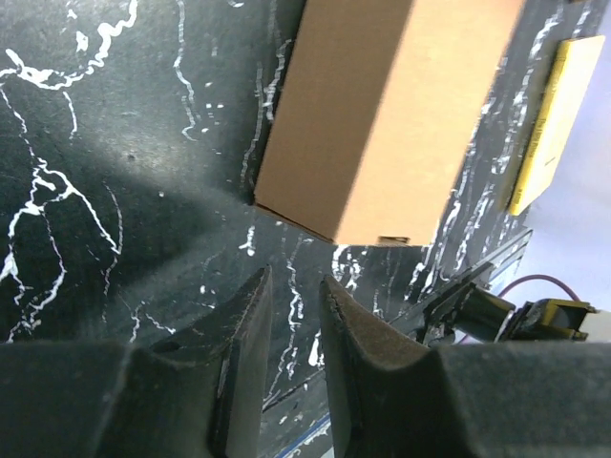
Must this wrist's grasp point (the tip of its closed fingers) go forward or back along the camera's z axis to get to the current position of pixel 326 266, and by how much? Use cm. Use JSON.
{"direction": "forward", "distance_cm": 9.3}

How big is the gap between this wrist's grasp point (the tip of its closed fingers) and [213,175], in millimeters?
54

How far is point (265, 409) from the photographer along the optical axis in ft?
0.841

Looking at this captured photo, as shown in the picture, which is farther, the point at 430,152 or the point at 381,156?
the point at 430,152

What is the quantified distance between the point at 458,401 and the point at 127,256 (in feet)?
0.441

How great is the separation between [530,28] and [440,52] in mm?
275

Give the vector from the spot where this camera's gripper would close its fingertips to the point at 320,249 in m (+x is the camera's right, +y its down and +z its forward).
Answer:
(0.015, -0.008, 0.080)

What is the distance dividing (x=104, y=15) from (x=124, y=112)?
2.7 cm

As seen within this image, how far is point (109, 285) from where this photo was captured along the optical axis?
14.0cm

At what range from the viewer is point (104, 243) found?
13.2cm

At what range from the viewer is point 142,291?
151 mm

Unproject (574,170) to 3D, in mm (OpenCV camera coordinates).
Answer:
(454, -101, 609)

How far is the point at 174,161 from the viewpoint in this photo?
140 millimetres

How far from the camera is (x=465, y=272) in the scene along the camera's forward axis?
0.488 m

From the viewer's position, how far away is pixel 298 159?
0.509ft

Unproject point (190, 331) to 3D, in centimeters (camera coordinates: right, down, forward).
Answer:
(-2.5, 2.3, 8.5)

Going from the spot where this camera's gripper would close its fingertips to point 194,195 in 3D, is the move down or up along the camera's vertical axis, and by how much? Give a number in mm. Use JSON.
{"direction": "up", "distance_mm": 34}

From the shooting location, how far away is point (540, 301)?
1.450ft

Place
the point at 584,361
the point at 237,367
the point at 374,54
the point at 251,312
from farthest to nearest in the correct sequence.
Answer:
the point at 374,54, the point at 251,312, the point at 237,367, the point at 584,361

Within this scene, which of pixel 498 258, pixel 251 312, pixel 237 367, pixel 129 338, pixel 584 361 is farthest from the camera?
pixel 498 258

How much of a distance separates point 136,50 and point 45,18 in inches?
0.96

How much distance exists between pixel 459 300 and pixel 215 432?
469mm

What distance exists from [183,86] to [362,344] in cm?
10.8

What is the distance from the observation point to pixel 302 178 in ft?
0.502

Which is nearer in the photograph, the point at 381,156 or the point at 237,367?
the point at 237,367

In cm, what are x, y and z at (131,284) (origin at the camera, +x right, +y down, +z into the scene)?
(-6.6, 2.1, 14.6)

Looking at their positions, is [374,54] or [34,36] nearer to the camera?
[34,36]
